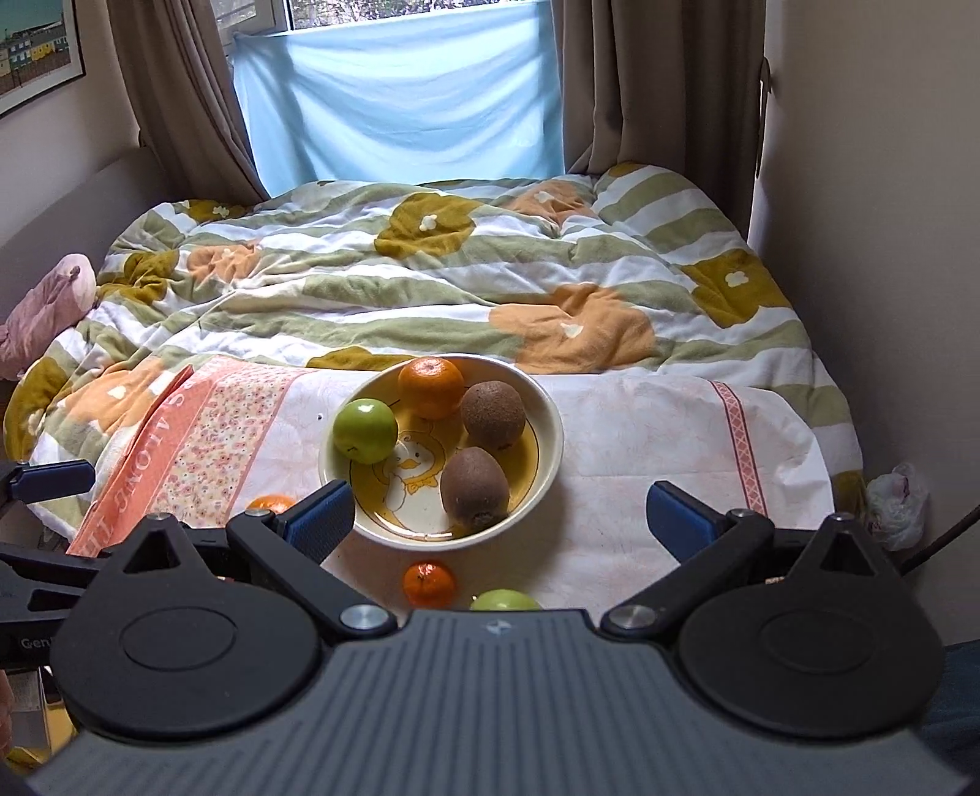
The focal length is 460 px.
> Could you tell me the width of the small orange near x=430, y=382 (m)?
0.060 meters
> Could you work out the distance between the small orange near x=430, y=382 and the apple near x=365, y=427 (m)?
0.069 meters
